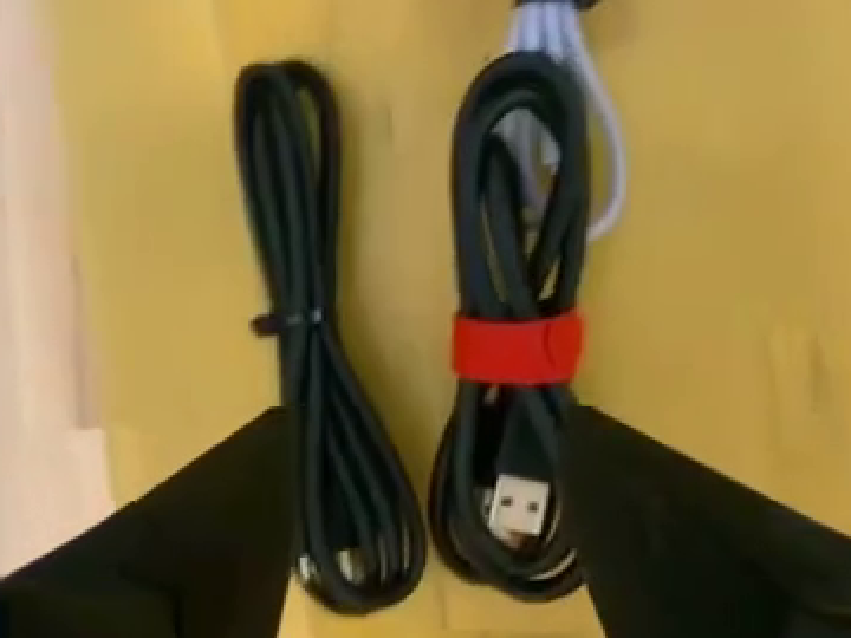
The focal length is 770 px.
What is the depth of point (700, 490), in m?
0.078
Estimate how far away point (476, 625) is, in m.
0.203
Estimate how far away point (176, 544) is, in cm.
6.7
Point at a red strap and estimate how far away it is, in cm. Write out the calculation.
Location: (516, 350)
Edge pixels: (451, 352), (581, 347)
Apparent size = sqrt((581 - 451)**2 + (352 - 347)**2) = 130 px
Real size ~ 2.8 cm
Depth = focal length * real size / apparent size = 770 * 2.8 / 130 = 16.6 cm
